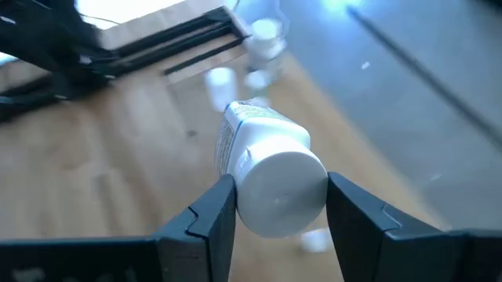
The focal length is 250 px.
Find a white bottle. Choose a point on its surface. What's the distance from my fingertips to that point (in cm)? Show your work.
Where the fingertips would meet: pixel (281, 184), depth ≈ 10.9 cm
White bottle: pixel (265, 44), depth ≈ 33.0 cm
Ahead = object depth − fingertip depth = 33.0 − 10.9 = 22.1 cm
Right of the fingertips ≈ 0.1 cm
Down from the fingertips ≈ -14.5 cm
Total distance = √(ahead² + right² + down²) = √(22.1² + 0.1² + (-14.5)²) = 26.4 cm
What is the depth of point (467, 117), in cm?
155.6
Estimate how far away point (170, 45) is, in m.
0.627
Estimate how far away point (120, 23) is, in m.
0.677
